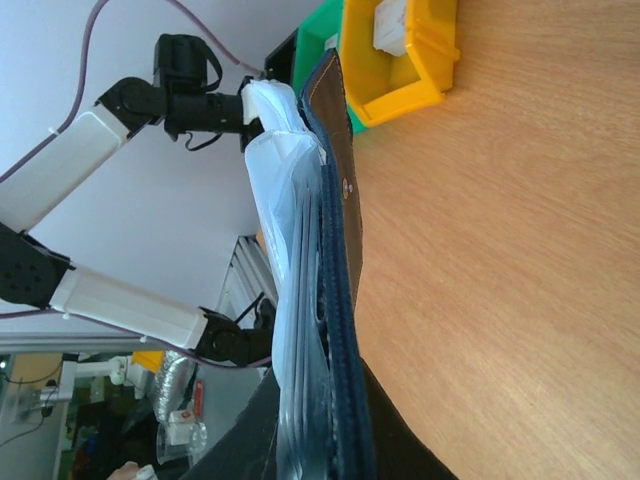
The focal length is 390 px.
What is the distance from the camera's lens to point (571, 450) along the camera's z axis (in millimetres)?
283

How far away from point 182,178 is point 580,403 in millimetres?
716

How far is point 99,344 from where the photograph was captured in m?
0.878

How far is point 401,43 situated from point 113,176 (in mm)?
556

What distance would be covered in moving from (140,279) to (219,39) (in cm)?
51.4

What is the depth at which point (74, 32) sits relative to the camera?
1.964ft

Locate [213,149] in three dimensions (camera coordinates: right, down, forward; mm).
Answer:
(-204, -173, 775)

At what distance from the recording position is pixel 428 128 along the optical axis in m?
0.446

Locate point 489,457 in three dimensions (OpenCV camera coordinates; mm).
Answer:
(148, 189, 334)

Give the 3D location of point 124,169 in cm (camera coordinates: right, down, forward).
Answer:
(-35.7, -12.6, 72.5)

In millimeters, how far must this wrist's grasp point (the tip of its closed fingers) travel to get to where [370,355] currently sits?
405

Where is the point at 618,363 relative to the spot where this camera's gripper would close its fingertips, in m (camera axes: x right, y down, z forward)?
(0.205, 0.053, 0.170)

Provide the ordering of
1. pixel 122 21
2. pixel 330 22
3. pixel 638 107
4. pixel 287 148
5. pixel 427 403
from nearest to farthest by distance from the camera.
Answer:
1. pixel 287 148
2. pixel 638 107
3. pixel 427 403
4. pixel 330 22
5. pixel 122 21

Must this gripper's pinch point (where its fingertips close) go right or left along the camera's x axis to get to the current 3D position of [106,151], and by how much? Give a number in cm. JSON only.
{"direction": "left", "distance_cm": 26.6}

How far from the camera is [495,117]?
372 mm

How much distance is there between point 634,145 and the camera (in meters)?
0.274

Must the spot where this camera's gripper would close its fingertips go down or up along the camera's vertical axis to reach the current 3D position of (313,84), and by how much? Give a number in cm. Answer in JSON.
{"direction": "up", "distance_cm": 8.2}

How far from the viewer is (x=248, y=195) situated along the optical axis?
857 mm

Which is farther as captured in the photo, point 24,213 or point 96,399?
point 96,399

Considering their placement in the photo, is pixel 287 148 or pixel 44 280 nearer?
pixel 287 148

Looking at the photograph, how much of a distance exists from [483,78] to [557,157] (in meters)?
0.121

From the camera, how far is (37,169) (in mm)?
458

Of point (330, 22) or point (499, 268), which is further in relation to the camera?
point (330, 22)

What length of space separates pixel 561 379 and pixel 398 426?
301mm

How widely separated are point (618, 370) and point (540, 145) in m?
0.182

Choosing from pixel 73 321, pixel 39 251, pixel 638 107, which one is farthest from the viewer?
pixel 73 321

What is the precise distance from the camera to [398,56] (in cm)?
49.2
